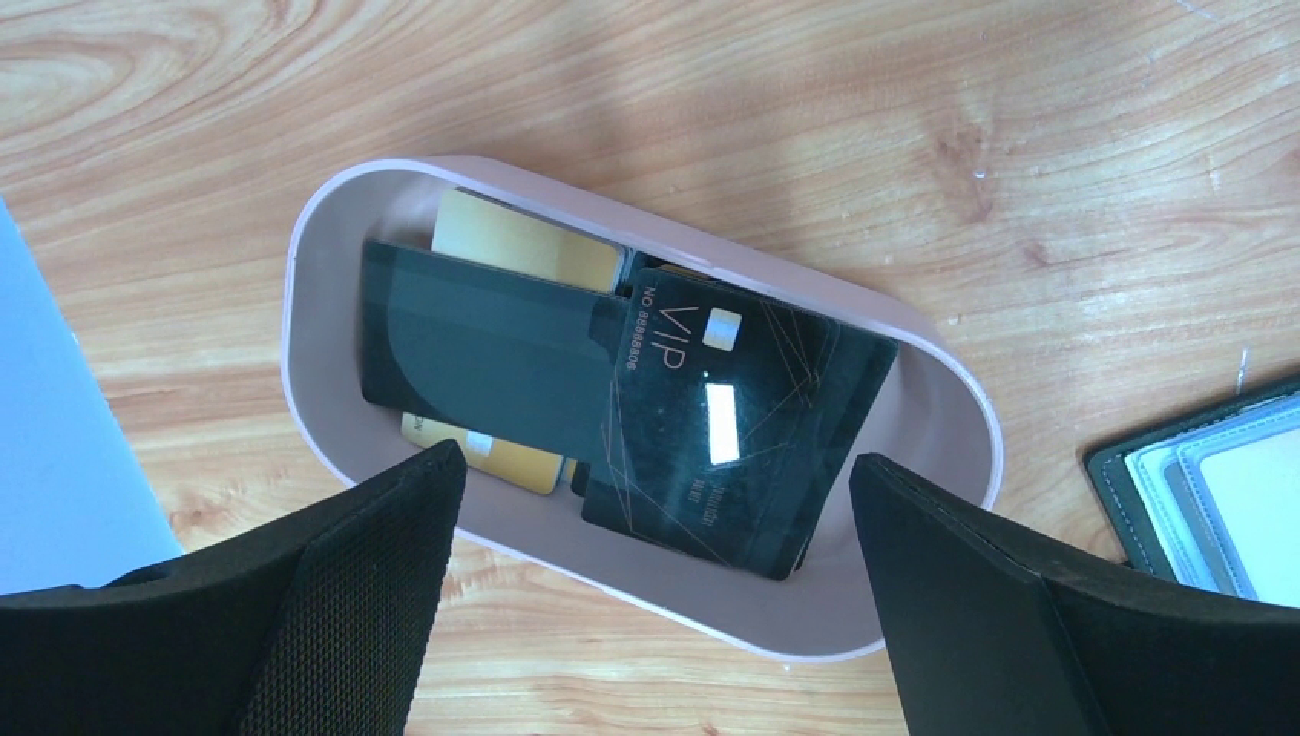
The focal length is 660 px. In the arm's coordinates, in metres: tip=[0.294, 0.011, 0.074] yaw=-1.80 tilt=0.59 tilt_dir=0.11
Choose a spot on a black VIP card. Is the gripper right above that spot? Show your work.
Black VIP card: pixel (747, 376)
Going straight down, the gripper lands at: (694, 391)
Offset right in the picture ≈ 0.014 m
Offset up in the picture ≈ 0.005 m
Picture right, in the arm's axes = (cos(yaw), sin(yaw)) = (cos(-1.80), sin(-1.80)) = (-0.227, -0.974)
Picture up, in the arm's axes = (-sin(yaw), cos(yaw)) = (0.974, -0.227)
Move = offset right × picture right + offset up × picture up = 0.014 × (-0.227, -0.974) + 0.005 × (0.974, -0.227) = (0.002, -0.015) m
Goal = tip + move = (0.294, 0.011) + (0.002, -0.015) = (0.296, -0.004) m
Length of the move = √(0.002² + (-0.015)²) = 0.015 m
Lined up (within 0.02 m)? 0.015 < 0.02, so yes
